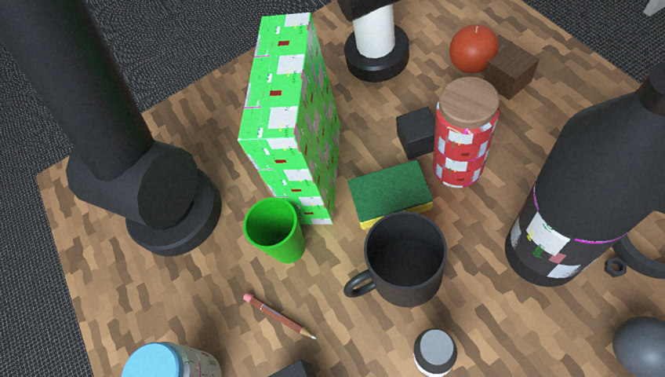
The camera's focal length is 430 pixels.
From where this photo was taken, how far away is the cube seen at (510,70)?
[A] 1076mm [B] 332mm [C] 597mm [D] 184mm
[C] 597mm
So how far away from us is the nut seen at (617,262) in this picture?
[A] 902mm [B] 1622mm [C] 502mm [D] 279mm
[C] 502mm
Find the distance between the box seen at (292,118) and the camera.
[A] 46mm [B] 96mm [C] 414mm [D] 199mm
[C] 414mm
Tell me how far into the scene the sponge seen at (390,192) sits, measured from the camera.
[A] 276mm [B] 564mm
[B] 564mm
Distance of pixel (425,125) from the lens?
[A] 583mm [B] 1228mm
[A] 583mm
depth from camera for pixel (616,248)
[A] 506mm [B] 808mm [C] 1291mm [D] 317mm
[A] 506mm
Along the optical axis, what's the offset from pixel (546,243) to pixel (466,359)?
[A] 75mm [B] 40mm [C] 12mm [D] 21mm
[A] 75mm
